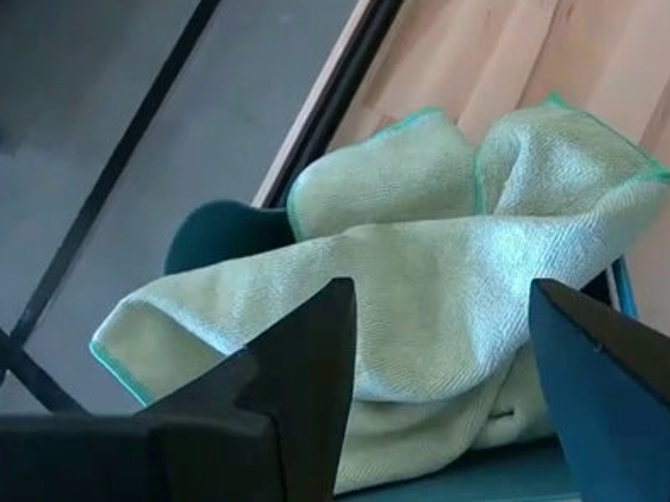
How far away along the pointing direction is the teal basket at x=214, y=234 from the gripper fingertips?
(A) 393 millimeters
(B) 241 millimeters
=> (B)
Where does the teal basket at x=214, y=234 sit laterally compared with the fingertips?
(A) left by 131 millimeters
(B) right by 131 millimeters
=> (A)
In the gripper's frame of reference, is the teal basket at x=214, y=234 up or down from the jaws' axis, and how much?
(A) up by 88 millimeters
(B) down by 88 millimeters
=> (B)
